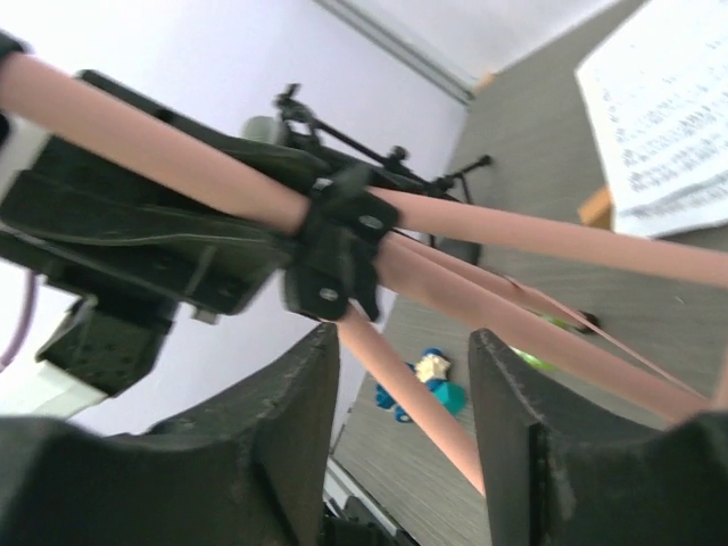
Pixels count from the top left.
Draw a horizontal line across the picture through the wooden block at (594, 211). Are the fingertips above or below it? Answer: The fingertips appear below the wooden block at (594, 211) in the picture.
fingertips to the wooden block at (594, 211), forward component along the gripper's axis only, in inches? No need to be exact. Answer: Approximately 11 in.
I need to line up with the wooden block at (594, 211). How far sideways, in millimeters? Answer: 178 mm right or so.
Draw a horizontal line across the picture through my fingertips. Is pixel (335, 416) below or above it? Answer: Pixel (335, 416) appears below the fingertips in the picture.
